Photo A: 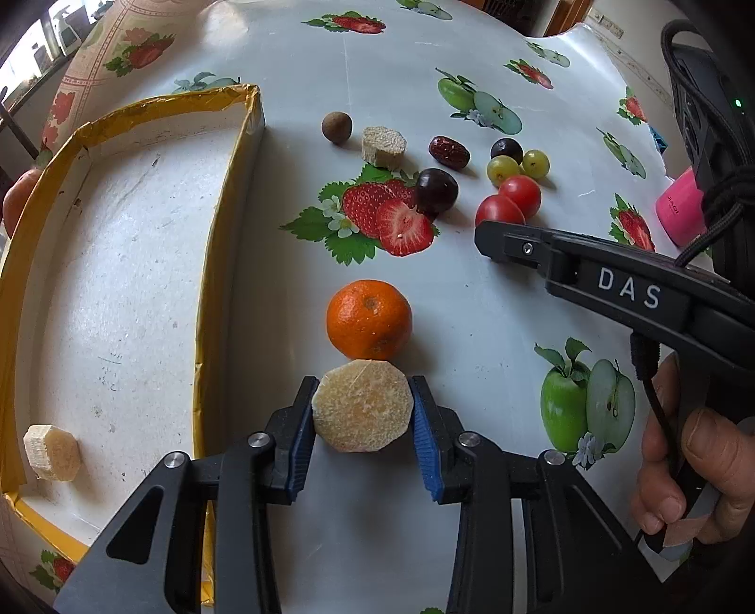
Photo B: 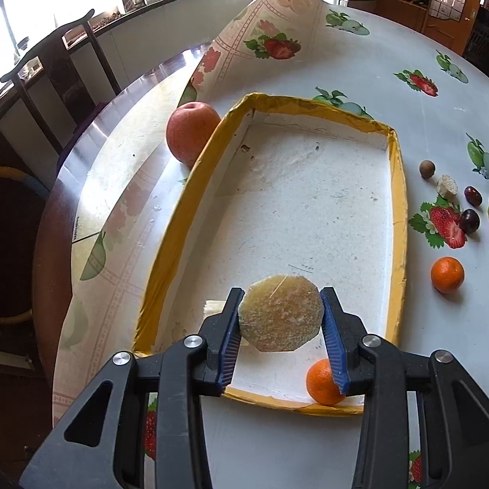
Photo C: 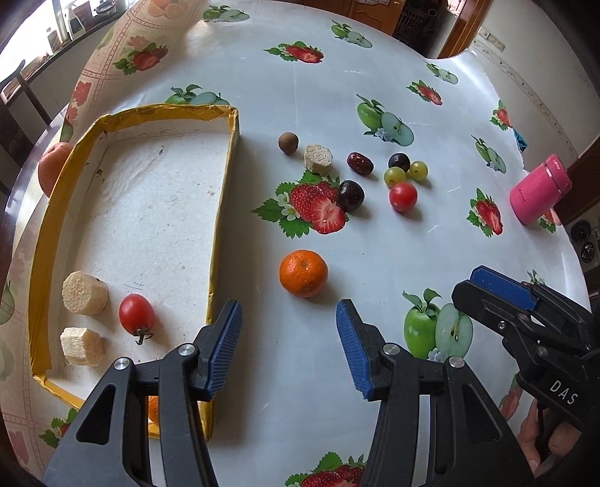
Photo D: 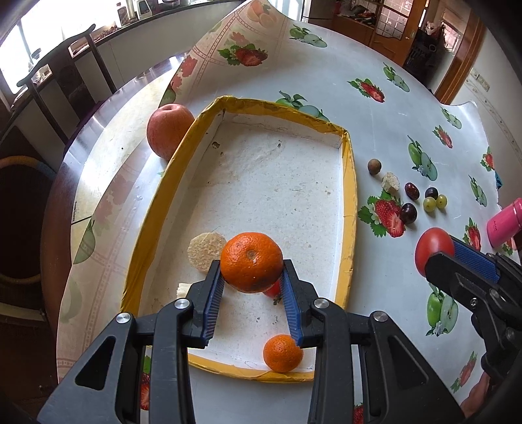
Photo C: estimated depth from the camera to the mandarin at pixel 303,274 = 16.1 centimetres
